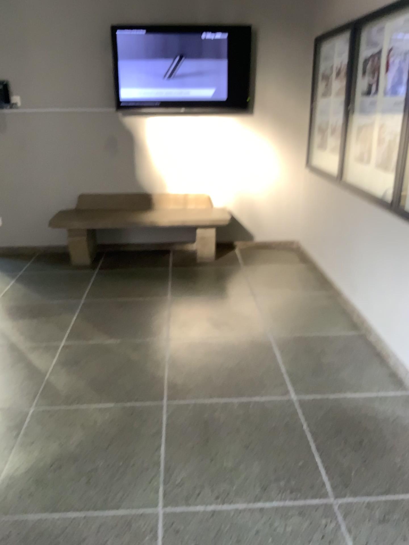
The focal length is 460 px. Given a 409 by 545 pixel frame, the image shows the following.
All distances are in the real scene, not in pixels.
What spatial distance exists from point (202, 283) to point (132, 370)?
141cm

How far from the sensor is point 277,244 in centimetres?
498

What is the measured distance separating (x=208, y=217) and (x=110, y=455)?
274 centimetres

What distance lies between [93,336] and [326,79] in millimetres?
2743

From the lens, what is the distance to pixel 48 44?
13.7ft

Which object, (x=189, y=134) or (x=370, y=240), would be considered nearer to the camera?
(x=370, y=240)

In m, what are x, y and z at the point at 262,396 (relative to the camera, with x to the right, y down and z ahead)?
(0.31, 0.68, 2.49)

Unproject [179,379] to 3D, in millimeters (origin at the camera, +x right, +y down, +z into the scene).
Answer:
(-152, 624, 2645)

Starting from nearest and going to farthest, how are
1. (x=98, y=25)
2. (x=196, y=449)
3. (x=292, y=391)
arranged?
(x=196, y=449), (x=292, y=391), (x=98, y=25)

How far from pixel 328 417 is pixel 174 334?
1.22 metres

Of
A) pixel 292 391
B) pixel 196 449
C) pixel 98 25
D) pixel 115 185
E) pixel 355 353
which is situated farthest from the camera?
pixel 115 185

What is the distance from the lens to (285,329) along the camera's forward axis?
3189 millimetres

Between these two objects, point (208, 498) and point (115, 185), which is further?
point (115, 185)

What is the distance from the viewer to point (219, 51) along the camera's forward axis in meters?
4.20

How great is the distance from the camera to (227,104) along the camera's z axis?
14.3ft

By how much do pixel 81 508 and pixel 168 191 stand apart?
3392 millimetres

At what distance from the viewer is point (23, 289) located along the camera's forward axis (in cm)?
390

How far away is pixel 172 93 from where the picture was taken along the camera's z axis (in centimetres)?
430

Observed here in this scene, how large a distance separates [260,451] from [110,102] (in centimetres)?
353

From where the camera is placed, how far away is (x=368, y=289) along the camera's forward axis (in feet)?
10.1

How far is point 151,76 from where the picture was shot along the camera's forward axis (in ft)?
13.9

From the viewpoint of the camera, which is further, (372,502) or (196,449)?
(196,449)

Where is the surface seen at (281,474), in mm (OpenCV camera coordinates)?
(326, 876, 1970)
